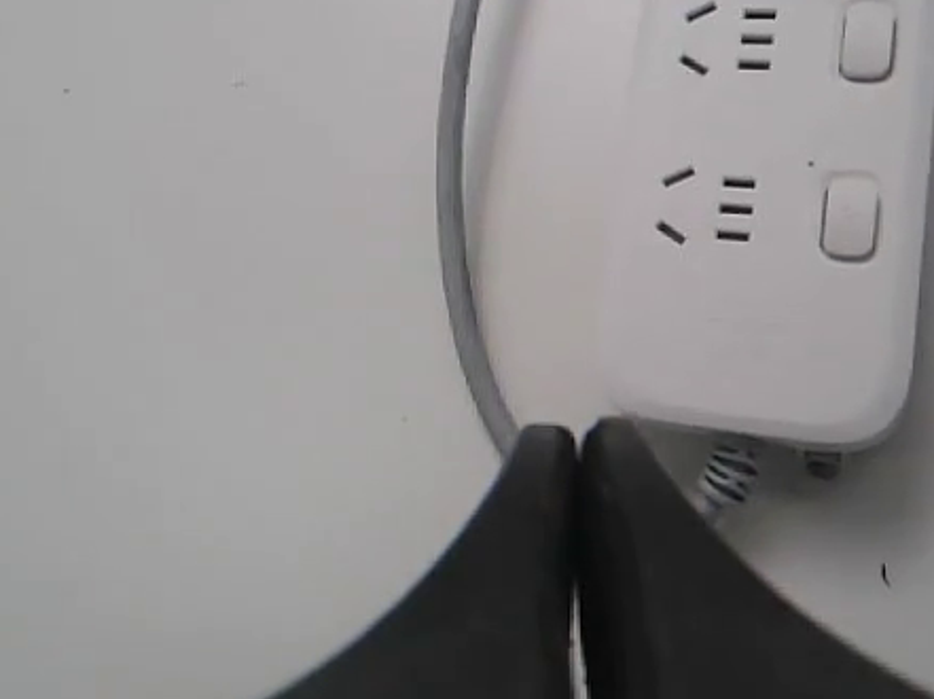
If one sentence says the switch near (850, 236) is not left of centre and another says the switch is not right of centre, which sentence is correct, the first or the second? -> the first
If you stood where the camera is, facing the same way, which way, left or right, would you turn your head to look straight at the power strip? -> right
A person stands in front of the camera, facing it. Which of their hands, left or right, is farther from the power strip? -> right
